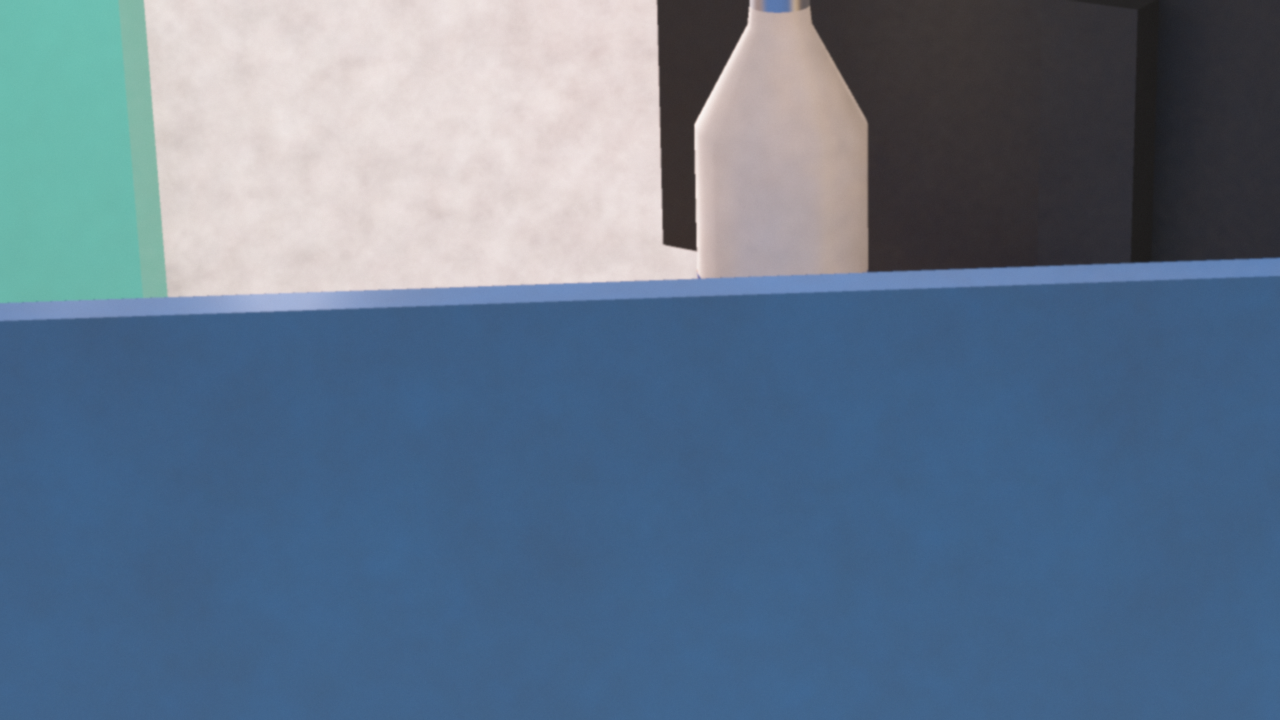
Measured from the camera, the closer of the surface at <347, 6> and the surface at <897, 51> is the surface at <897, 51>.
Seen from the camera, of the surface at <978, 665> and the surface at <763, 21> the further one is the surface at <763, 21>.
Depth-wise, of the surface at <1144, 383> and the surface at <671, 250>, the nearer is the surface at <1144, 383>.
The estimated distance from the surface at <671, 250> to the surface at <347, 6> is 0.55 metres.
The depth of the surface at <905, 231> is 1.85 metres.
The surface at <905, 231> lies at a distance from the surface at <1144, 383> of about 0.62 metres.
